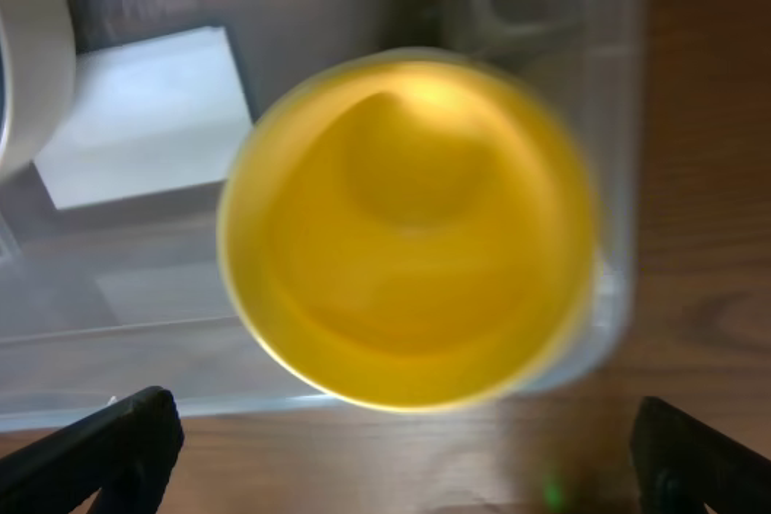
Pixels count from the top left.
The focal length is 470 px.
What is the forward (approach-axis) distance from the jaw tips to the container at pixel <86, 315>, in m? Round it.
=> 0.18 meters
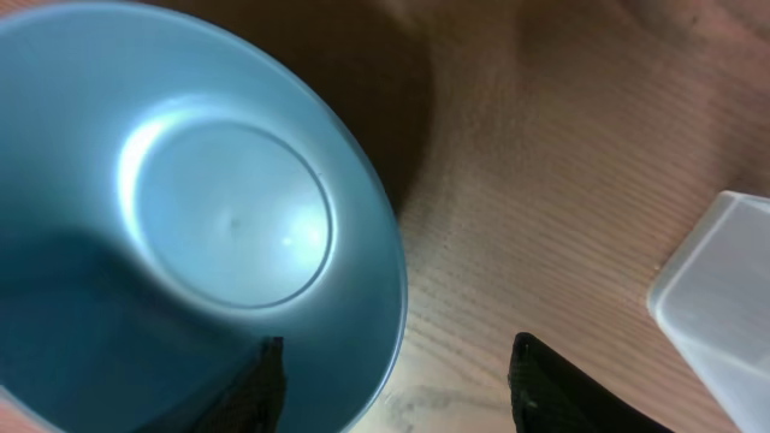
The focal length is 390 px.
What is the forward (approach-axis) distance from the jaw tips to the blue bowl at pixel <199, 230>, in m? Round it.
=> 0.09 meters
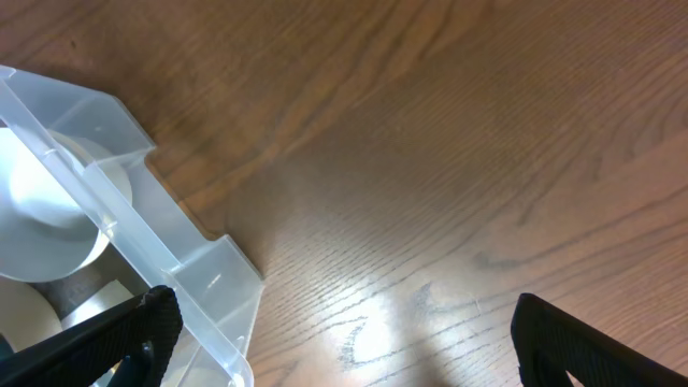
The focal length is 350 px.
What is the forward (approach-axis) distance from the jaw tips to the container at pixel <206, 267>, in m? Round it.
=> 0.16 meters
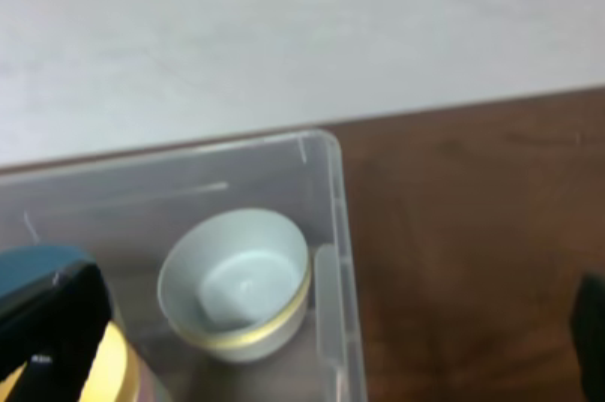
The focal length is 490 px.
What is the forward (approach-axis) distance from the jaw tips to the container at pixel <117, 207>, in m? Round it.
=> 0.29 meters
